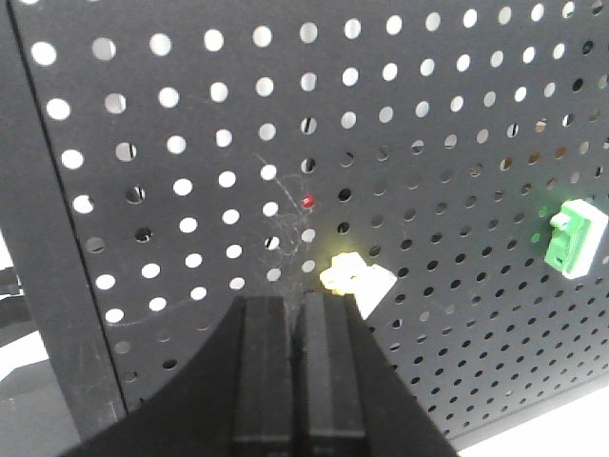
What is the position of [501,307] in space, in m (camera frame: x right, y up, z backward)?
(0.114, -0.054, -0.259)

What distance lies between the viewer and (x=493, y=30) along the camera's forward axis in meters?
0.177

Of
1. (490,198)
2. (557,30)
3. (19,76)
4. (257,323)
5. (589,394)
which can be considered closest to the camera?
(257,323)

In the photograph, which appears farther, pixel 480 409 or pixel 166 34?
pixel 480 409

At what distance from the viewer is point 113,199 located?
157mm

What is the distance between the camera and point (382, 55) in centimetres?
16.6

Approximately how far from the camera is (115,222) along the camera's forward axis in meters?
0.160

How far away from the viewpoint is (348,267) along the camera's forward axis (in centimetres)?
19.7

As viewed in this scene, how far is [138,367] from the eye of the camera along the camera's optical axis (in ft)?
0.627

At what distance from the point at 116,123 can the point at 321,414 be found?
111mm

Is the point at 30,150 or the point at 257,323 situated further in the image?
the point at 30,150

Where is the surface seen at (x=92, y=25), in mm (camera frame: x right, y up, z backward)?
(-57, 52, -133)

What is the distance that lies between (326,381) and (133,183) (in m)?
0.104

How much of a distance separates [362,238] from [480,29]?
93 mm

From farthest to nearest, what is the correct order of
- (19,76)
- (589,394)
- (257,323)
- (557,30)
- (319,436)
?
1. (589,394)
2. (557,30)
3. (19,76)
4. (257,323)
5. (319,436)

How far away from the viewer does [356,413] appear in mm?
74

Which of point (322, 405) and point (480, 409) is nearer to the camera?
point (322, 405)

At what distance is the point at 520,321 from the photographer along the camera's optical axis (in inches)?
10.76

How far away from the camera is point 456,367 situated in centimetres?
27.0

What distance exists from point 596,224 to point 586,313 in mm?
106

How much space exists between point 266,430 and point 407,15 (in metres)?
0.143

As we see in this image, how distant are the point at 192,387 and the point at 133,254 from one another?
10.2 centimetres

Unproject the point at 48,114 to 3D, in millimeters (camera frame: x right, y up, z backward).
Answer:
(-72, 28, -139)
